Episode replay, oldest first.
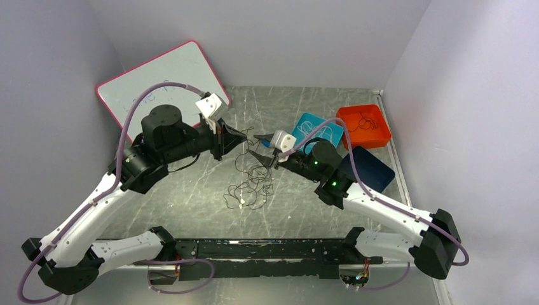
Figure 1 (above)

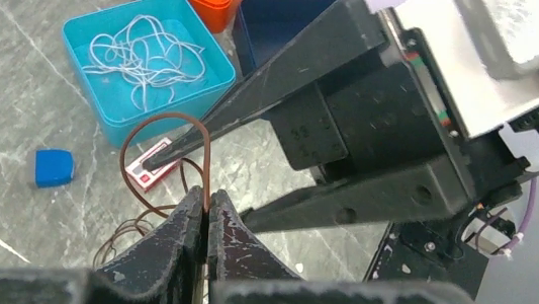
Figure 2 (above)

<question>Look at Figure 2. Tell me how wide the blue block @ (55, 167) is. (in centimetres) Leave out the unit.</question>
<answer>4.6</answer>
